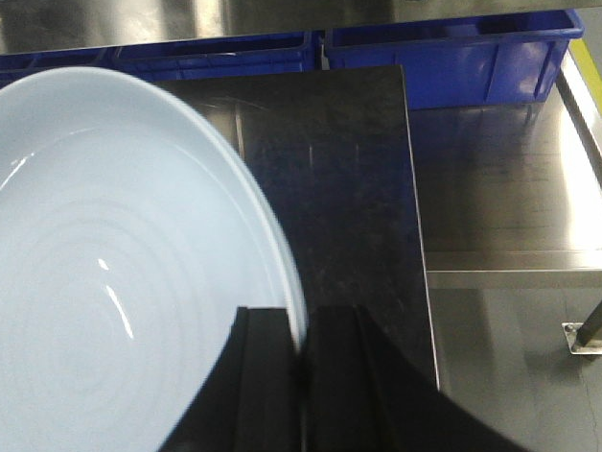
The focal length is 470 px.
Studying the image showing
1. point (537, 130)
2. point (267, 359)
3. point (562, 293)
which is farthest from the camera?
point (562, 293)

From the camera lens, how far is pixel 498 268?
775 millimetres

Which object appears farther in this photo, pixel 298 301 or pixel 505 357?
pixel 505 357

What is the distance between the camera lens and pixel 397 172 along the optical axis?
0.389 meters

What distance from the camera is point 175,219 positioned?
0.160m

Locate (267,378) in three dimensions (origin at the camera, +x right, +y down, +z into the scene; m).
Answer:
(-0.006, 0.028, 0.089)

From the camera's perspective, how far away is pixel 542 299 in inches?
46.63

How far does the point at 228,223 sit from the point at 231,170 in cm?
2.0

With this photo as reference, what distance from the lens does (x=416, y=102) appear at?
1031mm

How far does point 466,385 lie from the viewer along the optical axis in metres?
1.088

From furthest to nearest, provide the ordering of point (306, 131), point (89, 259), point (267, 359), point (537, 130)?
1. point (537, 130)
2. point (306, 131)
3. point (89, 259)
4. point (267, 359)

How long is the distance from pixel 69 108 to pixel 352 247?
0.226 meters

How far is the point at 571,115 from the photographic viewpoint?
992 millimetres

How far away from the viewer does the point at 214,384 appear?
8.8cm

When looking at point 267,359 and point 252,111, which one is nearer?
point 267,359

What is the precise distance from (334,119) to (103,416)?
0.337 m

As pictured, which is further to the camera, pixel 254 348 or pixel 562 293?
pixel 562 293

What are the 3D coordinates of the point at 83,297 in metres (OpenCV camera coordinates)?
(-0.076, 0.025, 0.170)

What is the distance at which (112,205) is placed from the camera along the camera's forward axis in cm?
16.8

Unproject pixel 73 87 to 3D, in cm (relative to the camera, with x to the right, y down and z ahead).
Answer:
(-7.2, -4.4, 15.0)

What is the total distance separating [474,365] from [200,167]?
3.634 feet

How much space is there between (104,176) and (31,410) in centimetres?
8.6

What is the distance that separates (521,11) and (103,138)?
41.5 cm
